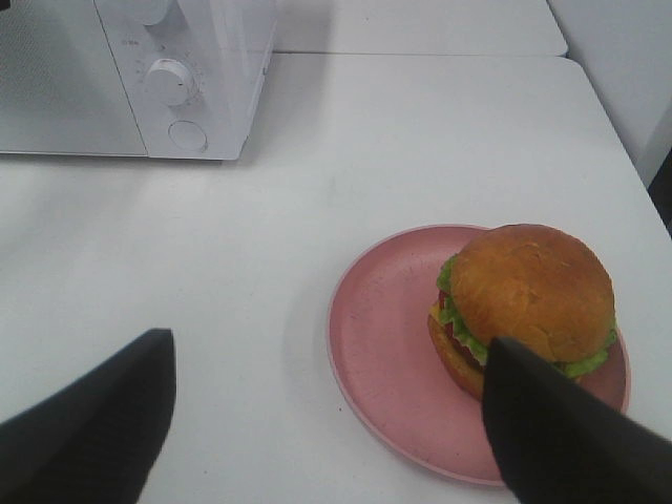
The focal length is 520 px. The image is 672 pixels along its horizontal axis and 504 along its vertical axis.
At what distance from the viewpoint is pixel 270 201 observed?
0.515m

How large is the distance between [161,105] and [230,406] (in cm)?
27.5

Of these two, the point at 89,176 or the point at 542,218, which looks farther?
the point at 89,176

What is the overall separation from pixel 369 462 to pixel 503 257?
0.514 ft

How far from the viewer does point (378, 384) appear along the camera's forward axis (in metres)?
0.353

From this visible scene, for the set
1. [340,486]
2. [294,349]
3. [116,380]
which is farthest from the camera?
[294,349]

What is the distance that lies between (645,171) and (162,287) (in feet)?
1.676

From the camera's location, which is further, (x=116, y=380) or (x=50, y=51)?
(x=50, y=51)

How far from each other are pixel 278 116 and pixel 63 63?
0.750ft

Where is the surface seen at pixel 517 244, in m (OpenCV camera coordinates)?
(0.108, 0.008, 0.315)

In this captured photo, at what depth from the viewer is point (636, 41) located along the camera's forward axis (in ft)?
1.892

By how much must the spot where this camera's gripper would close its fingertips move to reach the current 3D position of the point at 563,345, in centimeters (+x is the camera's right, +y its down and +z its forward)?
(12.0, 2.4, 17.6)

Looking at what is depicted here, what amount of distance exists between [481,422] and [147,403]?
0.291 metres

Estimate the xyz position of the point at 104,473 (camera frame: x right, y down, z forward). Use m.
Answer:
(-0.034, 0.035, 0.077)

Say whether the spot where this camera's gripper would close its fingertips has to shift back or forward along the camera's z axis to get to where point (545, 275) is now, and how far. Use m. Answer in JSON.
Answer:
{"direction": "forward", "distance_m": 0.183}

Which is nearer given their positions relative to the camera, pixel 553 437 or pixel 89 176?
pixel 553 437

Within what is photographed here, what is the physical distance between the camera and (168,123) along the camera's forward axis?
0.500 m

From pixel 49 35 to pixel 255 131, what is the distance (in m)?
0.219

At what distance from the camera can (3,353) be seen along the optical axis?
0.421m

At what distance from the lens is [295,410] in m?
0.368

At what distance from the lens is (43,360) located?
41.4 centimetres

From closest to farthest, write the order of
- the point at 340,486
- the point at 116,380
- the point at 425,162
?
the point at 116,380, the point at 340,486, the point at 425,162

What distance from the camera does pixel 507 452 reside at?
117 millimetres

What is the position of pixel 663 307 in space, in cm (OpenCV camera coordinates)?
(24.9, 5.8, 40.4)

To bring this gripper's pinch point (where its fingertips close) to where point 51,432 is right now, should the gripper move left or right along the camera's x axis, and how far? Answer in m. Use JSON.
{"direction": "left", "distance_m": 0.047}

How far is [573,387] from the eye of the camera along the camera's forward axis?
92mm

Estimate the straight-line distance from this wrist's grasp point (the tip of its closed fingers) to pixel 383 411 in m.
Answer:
0.238
